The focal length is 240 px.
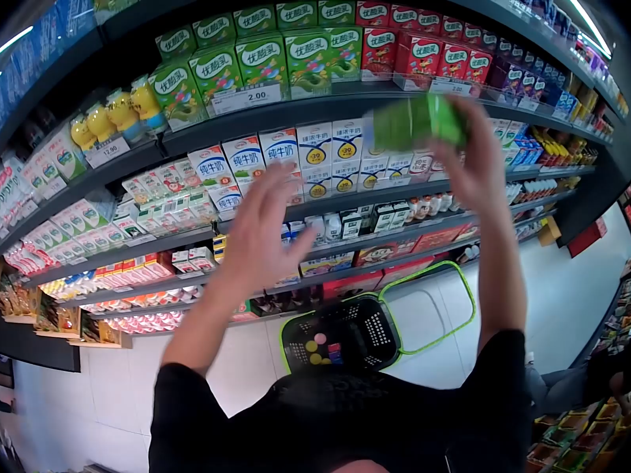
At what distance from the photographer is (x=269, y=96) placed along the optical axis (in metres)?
0.31

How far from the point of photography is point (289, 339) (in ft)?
3.45

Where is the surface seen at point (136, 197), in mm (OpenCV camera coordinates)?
(-411, -92, 444)

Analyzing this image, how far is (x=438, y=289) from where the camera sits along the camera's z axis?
55.40 inches

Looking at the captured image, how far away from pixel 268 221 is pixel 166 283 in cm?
78.3

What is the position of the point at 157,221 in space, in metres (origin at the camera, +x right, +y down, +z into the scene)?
(-0.361, -0.036, 0.471)

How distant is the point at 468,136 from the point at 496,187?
59 mm

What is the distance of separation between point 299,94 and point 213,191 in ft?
0.87

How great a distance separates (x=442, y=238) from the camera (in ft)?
3.35

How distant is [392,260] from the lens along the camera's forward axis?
3.471 ft

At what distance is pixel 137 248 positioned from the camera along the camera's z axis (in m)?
0.59

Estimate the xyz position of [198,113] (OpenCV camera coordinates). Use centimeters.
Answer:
(-17.4, -18.7, 29.9)

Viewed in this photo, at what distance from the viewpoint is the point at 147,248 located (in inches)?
24.40

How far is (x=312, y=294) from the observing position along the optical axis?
1165 mm

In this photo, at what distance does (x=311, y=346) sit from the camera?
3.996 feet
